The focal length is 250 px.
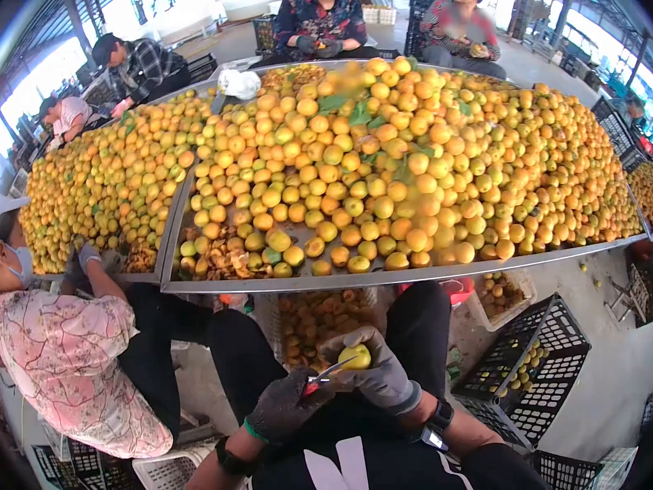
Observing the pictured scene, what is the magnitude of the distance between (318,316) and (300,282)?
349 millimetres

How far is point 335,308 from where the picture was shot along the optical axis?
81.7 cm

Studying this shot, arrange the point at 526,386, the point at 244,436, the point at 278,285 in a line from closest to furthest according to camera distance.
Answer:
the point at 244,436, the point at 278,285, the point at 526,386

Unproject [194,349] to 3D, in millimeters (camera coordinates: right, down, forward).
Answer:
(-545, 427, 867)

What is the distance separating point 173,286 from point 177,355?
0.546 meters

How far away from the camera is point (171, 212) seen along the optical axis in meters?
0.594

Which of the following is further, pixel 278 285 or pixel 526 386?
pixel 526 386

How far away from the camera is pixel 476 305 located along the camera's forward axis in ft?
2.609

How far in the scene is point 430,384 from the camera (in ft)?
1.334

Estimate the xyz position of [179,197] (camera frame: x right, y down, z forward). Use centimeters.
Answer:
(-41.9, -13.3, 61.7)

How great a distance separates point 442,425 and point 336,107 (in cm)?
68.5

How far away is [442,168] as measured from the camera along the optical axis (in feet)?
1.598

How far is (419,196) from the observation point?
1.799 feet

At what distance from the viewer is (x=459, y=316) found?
0.892 metres

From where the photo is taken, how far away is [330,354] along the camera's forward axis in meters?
0.336

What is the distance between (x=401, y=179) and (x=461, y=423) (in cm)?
50.1

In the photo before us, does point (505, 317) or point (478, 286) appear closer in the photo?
point (505, 317)

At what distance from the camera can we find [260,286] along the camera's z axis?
0.508 m

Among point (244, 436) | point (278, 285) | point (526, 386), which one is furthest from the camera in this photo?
point (526, 386)

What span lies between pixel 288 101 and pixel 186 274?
52.8 centimetres

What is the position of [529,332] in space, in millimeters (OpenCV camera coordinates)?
(864, 378, 759)

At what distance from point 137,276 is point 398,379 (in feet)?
2.032
